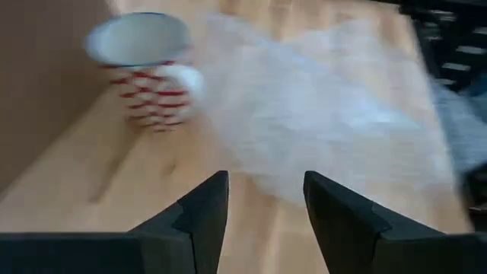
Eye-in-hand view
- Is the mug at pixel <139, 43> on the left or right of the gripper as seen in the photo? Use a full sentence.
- For alignment with the mug at pixel <139, 43>, the direction of travel is left.
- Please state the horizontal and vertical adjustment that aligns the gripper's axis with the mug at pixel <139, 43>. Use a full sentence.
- The alignment correction needed for the mug at pixel <139, 43> in the gripper's own frame is 11.7 centimetres left and 6.3 centimetres up.
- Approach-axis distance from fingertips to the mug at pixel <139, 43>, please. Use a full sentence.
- The gripper's remaining advance to be level with the mug at pixel <139, 43> is 16.8 centimetres.
